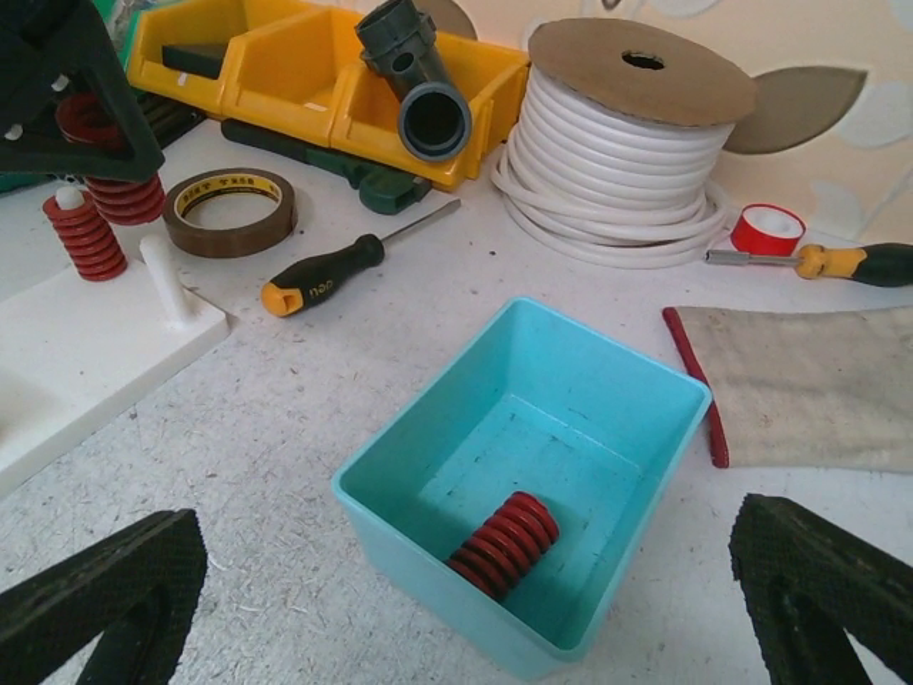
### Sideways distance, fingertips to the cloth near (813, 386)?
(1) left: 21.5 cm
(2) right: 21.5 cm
2

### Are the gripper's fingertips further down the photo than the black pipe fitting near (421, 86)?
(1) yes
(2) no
1

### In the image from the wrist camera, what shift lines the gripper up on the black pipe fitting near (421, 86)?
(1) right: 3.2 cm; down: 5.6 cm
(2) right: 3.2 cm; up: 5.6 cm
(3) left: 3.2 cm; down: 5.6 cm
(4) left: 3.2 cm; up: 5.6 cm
4

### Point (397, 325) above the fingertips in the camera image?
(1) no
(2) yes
2

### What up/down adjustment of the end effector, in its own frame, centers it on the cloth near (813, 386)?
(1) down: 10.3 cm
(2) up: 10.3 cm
1

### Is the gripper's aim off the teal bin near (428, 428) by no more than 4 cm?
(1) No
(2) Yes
1

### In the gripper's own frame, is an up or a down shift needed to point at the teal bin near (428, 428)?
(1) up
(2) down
2

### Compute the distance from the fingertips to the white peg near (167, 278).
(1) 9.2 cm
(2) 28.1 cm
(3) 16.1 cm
2

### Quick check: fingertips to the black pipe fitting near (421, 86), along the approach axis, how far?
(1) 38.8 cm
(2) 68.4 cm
1

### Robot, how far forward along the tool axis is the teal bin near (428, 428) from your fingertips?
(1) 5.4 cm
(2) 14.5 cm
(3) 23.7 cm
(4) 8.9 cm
2

